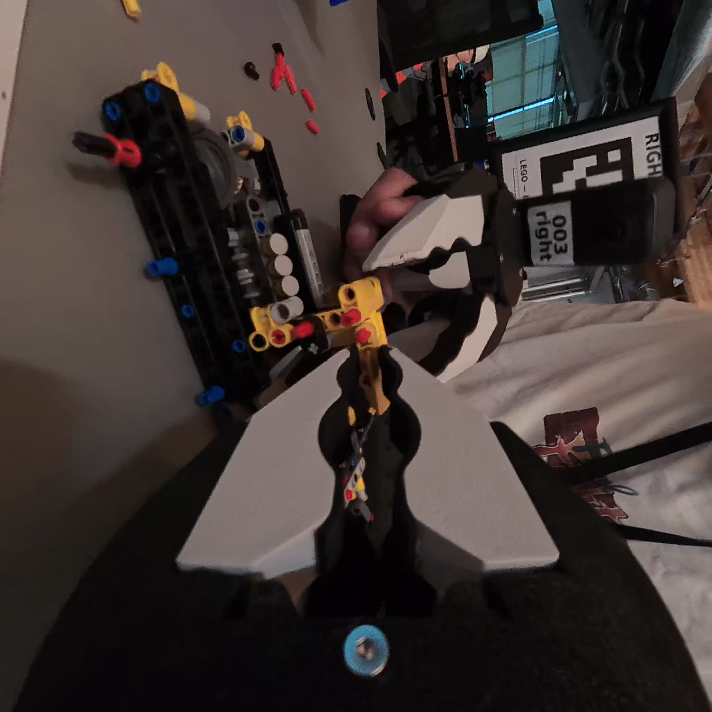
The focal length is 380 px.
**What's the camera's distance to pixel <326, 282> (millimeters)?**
290 millimeters.

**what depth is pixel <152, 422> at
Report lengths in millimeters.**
131 millimeters.

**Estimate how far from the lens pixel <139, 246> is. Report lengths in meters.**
0.140 meters.

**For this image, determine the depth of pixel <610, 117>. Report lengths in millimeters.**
702 millimeters.

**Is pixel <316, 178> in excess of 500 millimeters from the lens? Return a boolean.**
False

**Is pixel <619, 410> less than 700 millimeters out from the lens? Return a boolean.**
True

